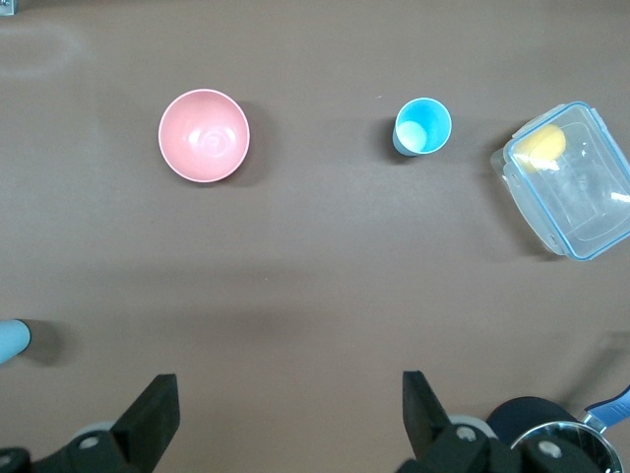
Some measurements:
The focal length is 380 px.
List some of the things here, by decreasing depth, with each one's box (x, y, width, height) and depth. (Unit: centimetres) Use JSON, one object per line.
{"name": "pink bowl", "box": [158, 89, 92, 93], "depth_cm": 59.4}
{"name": "blue cup", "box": [0, 319, 31, 45], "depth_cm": 58.7}
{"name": "blue cup", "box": [393, 98, 59, 59], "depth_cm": 58.3}
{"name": "clear plastic container", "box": [491, 102, 139, 158], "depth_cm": 53.9}
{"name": "yellow lemon", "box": [514, 124, 52, 48], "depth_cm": 53.4}

